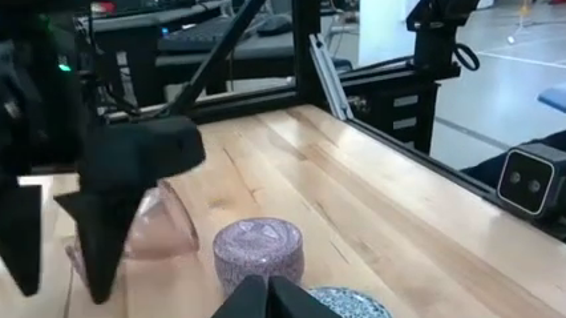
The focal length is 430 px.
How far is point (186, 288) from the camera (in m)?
0.325
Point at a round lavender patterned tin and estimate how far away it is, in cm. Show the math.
Location: (259, 241)
Edges: (215, 260), (302, 245)
Size in pixels = √((302 - 215)² + (260 - 245)²) = 88 px
Actual size ≈ 5.8 cm
Distance from the camera = focal length · actual size / size in pixels = 430 · 5.8 / 88 = 28.3 cm
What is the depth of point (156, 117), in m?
0.683
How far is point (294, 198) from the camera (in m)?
0.428
